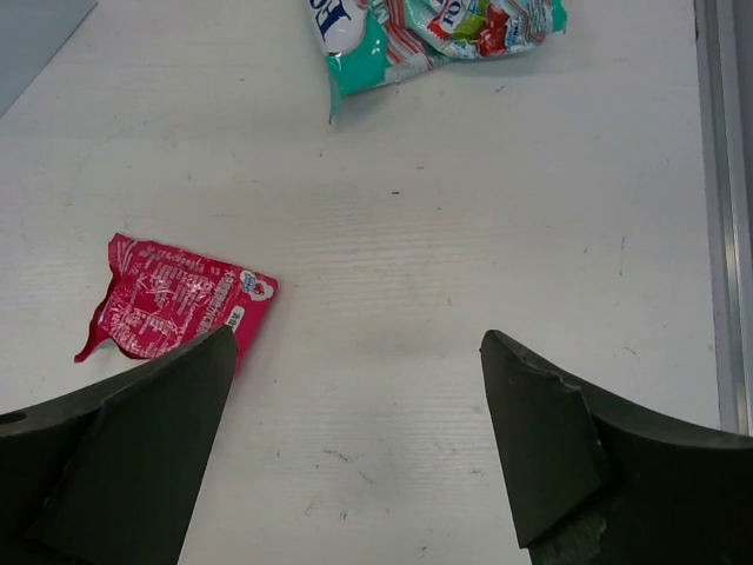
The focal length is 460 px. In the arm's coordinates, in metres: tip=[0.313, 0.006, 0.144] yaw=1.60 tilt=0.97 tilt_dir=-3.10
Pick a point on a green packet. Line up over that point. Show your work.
Green packet: pixel (374, 41)
Going straight down, the gripper lands at: (369, 335)
Error right in the picture ≈ 0.002 m
Error up in the picture ≈ 0.160 m
Picture right, in the arm's axes = (cos(yaw), sin(yaw)) = (cos(1.60), sin(1.60)) = (-0.029, 1.000)
Picture up, in the arm's axes = (-sin(yaw), cos(yaw)) = (-1.000, -0.029)
Move = error right × picture right + error up × picture up = 0.002 × (-0.029, 1.000) + 0.160 × (-1.000, -0.029) = (-0.160, -0.003) m
New position = tip + move = (0.313, 0.006) + (-0.160, -0.003) = (0.153, 0.003) m
Distance to move = √((-0.160)² + (-0.003)²) = 0.160 m
Lined up to begin with (within 0.02 m)? 0.160 ≥ 0.02, so no
